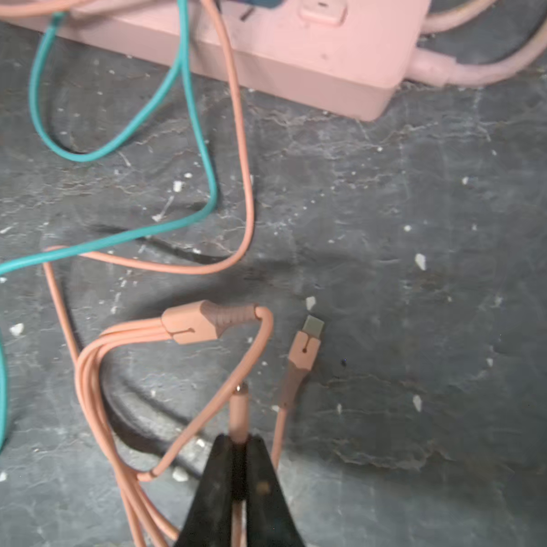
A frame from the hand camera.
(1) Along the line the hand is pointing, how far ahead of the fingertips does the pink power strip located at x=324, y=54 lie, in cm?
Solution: approx. 8.0 centimeters
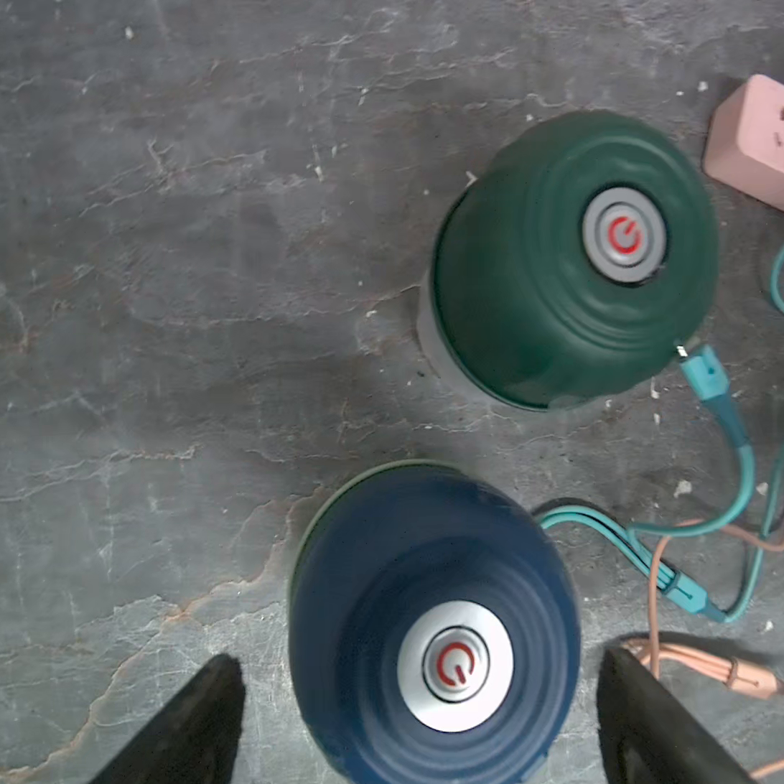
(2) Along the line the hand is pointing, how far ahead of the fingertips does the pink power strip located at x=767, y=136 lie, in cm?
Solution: approx. 22.8 centimeters
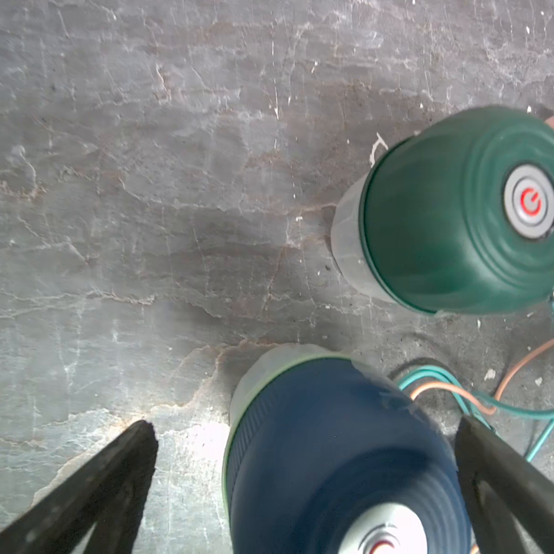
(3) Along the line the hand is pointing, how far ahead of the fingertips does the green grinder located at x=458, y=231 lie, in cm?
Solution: approx. 4.4 centimeters
